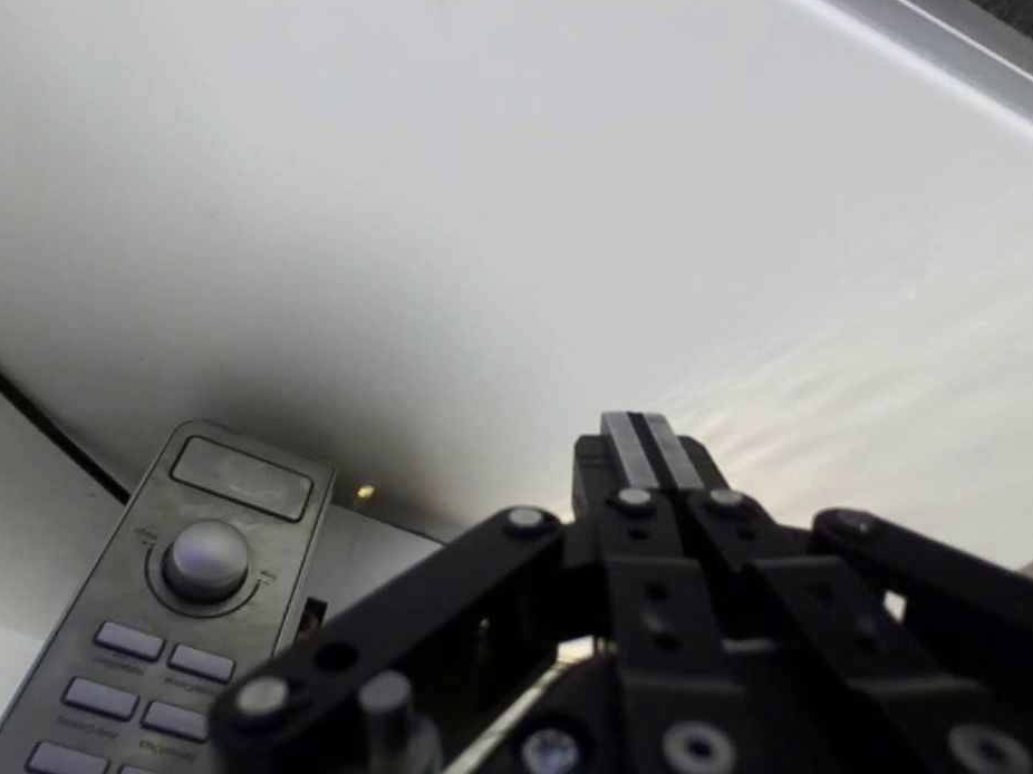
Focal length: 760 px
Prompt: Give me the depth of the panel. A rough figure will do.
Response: About 11 in.

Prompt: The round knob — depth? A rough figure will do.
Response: About 12 in.

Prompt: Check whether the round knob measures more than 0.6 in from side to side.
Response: Yes.

